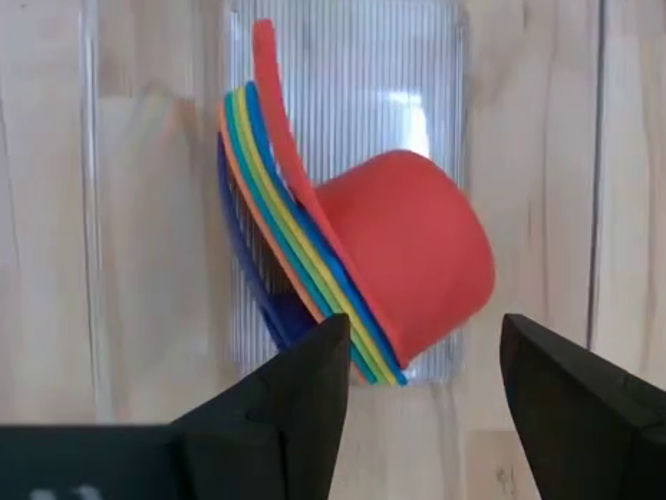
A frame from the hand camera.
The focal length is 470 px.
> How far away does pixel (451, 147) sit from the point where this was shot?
24.3 cm.
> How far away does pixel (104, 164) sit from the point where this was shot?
24.2 cm.
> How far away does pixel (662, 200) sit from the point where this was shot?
24.5 cm.
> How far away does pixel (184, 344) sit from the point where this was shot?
24.4 cm.
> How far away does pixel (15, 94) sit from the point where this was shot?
24.1 cm.
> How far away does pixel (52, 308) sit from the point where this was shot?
24.3 cm.
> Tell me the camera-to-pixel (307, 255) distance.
15.7 cm.
